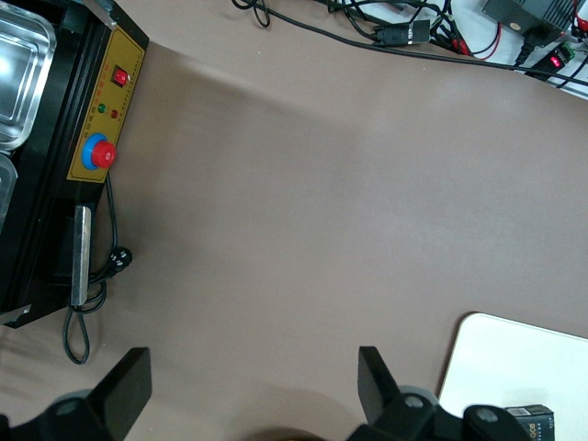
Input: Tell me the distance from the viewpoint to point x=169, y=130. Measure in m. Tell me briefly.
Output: The camera is separated from point x=169, y=130 by 0.562 meters.
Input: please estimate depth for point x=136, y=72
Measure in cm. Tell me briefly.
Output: Along the camera's viewing axis, point x=136, y=72 is 52.9 centimeters out.
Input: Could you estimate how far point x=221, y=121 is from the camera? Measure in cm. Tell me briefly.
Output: Measured from the camera, point x=221, y=121 is 56.6 centimeters away.
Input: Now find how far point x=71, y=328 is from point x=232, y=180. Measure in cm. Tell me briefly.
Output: Point x=232, y=180 and point x=71, y=328 sit about 36.0 centimeters from each other.
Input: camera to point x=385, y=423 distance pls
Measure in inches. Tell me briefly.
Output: The distance between the lens and point x=385, y=423 is 3.5 inches.
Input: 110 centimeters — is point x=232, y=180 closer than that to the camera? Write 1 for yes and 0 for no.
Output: 1
